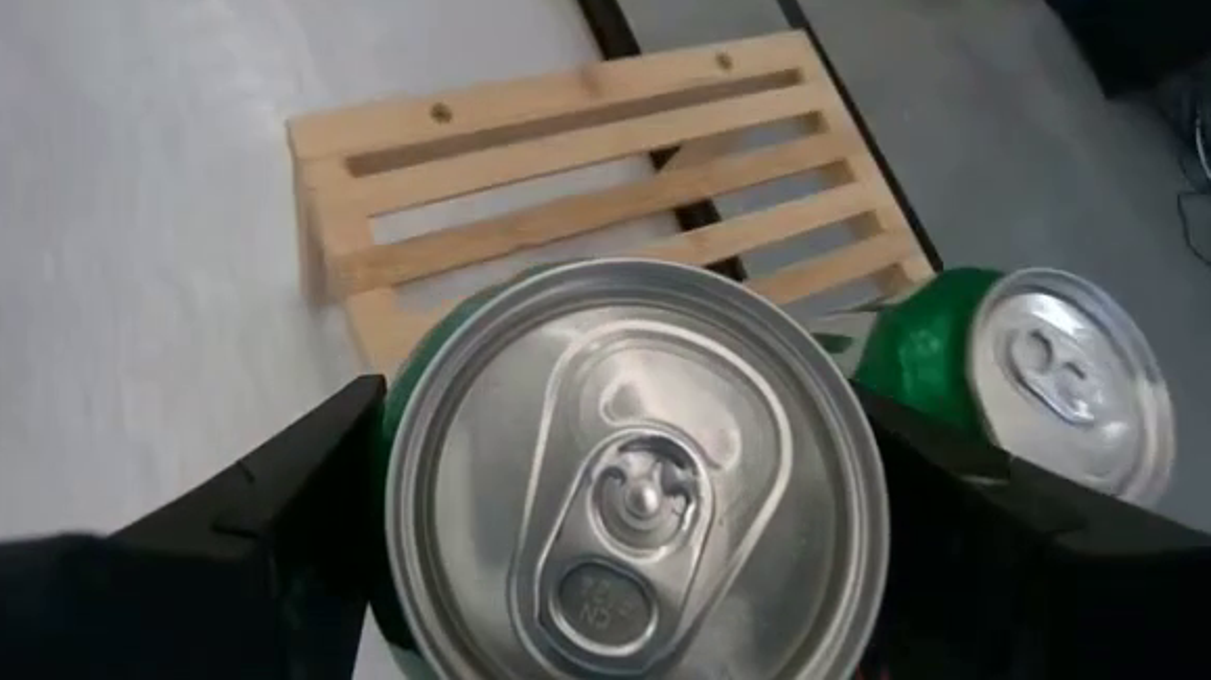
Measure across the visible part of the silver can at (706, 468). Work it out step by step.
Actual size ≈ 5.8 cm
Endpoints: (390, 468), (879, 468)
Apparent size = 879 − 390 = 489 px
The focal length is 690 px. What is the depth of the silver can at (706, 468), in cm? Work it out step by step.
Depth = focal length × actual size ÷ apparent size = 690 × 5.8 ÷ 489 = 8.2 cm
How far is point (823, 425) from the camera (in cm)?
8.4
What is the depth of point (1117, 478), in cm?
13.7
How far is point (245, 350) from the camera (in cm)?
36.9
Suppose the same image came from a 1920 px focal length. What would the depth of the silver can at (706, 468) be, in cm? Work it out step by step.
Depth = focal length × actual size ÷ apparent size = 1920 × 5.8 ÷ 489 = 22.8 cm
